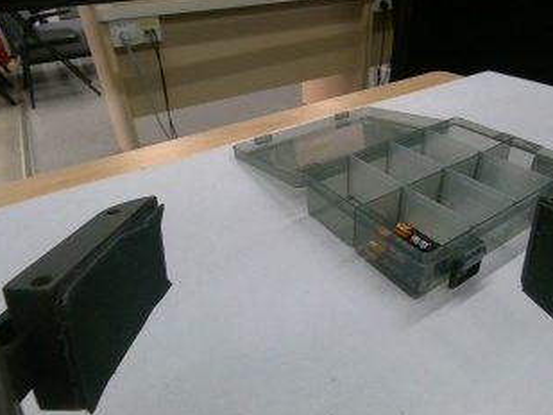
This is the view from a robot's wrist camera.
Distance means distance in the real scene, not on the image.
point-to-point distance the point at (161, 34)–the point at (267, 364) - 1.50 m
nearer to lens (the point at (317, 233) / the point at (169, 81)) - the point at (317, 233)
the point at (203, 95)/the point at (485, 401) closer to camera - the point at (485, 401)
